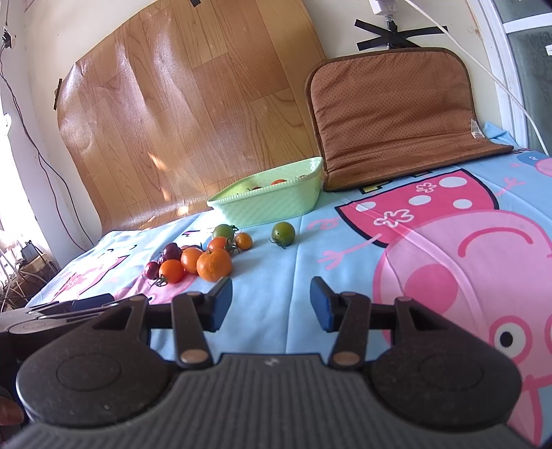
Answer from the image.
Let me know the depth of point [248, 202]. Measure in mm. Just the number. 350
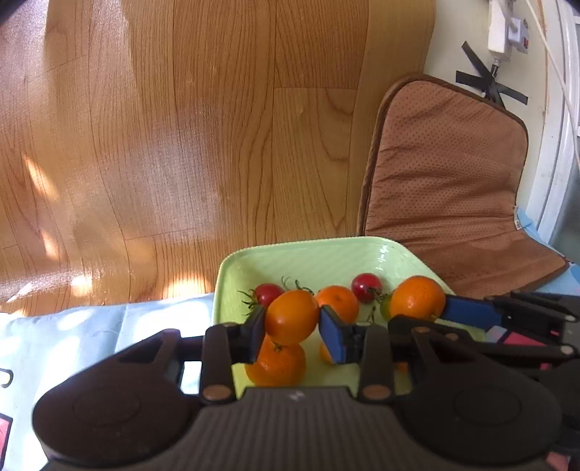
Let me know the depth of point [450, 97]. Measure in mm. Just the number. 254
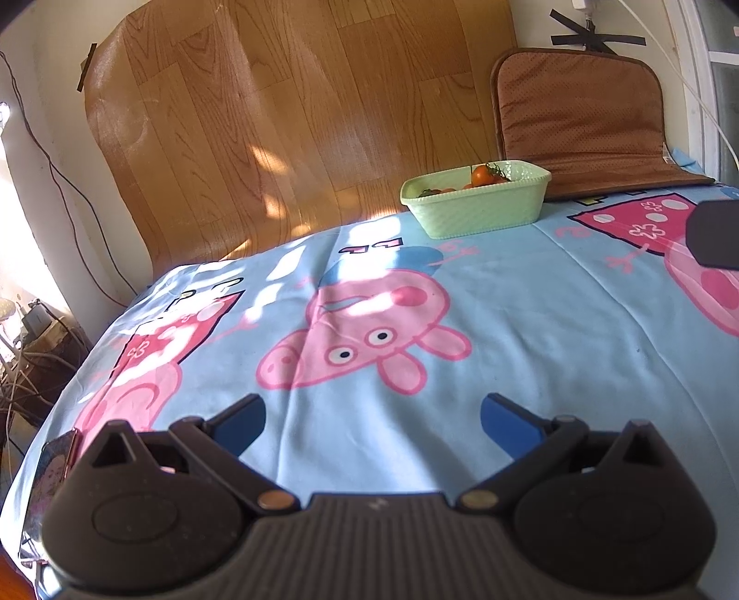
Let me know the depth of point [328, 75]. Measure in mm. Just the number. 420
